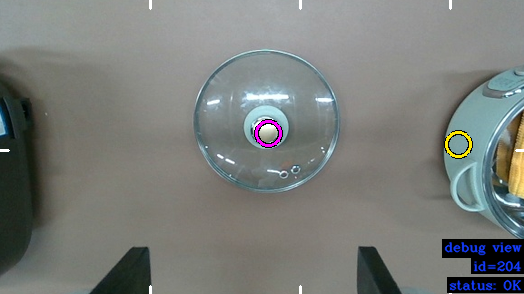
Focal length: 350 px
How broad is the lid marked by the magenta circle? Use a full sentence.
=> The lid marked by the magenta circle is approximately 237 mm in width.
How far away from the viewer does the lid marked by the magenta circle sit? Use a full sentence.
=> From where the picture was taken, the lid marked by the magenta circle is about 533 mm away.
